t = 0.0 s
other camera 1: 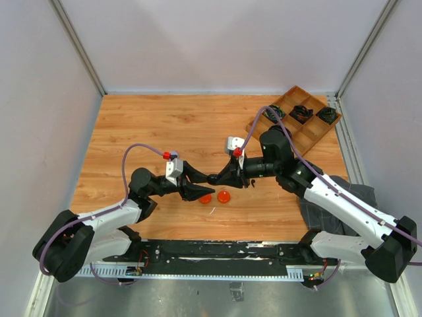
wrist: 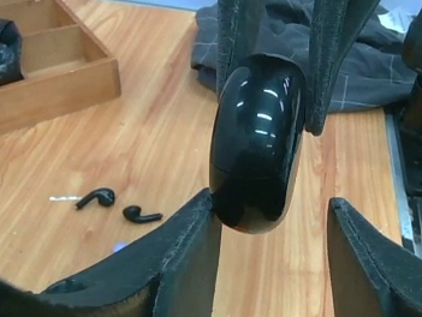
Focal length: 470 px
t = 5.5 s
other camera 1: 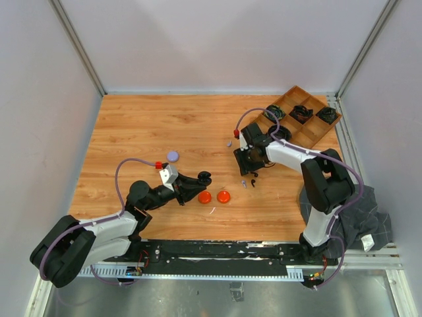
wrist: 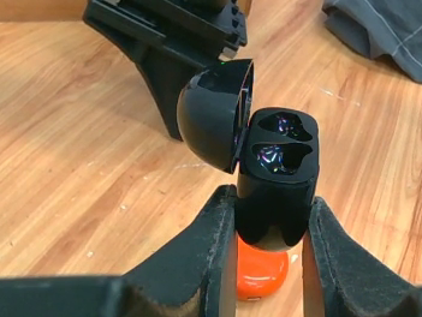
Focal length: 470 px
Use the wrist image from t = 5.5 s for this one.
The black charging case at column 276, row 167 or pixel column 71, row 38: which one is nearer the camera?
The black charging case at column 276, row 167 is the nearer one.
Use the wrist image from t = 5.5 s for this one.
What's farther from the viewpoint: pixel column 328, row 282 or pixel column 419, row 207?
Pixel column 419, row 207, it's more distant.
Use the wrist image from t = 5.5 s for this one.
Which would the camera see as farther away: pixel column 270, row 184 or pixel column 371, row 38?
Pixel column 371, row 38 lies farther out.
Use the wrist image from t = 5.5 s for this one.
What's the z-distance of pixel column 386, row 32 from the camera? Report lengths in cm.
Estimated at 46.7 centimetres.
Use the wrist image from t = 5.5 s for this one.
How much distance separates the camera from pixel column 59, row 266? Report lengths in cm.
It's roughly 29.5 centimetres from the lens.
